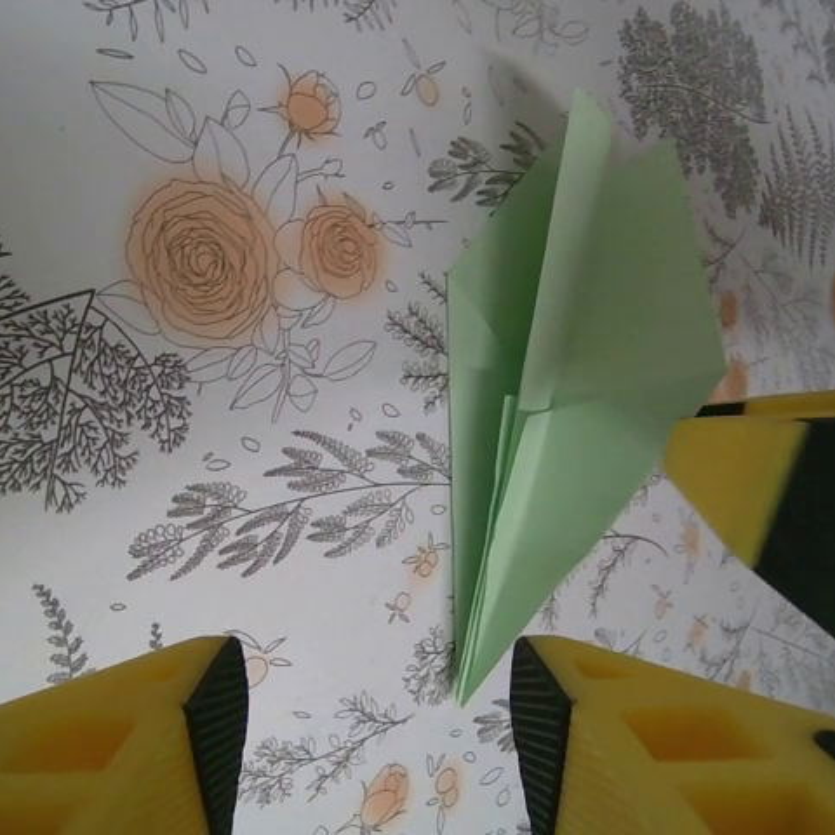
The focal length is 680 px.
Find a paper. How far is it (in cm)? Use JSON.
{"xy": [587, 347], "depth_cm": 21.5}
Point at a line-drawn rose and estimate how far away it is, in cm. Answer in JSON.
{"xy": [204, 261], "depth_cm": 16.5}
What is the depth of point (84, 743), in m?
0.072
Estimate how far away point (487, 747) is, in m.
0.230
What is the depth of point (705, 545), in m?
0.332
